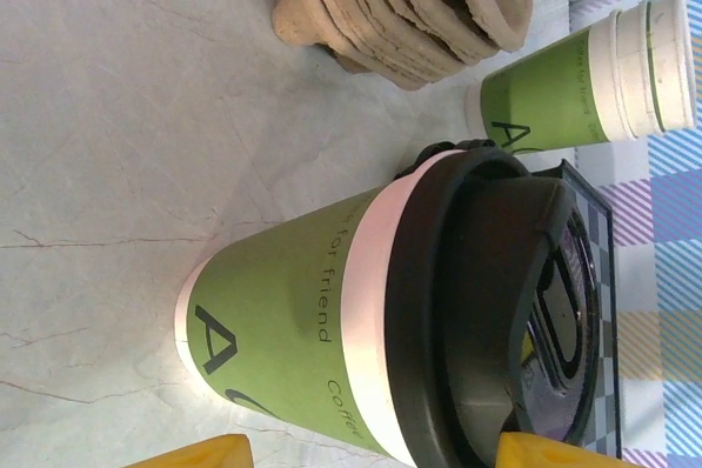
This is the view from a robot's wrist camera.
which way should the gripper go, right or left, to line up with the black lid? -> Right
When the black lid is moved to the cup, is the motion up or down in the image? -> Down
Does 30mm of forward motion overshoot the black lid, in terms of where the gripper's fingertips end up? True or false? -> True
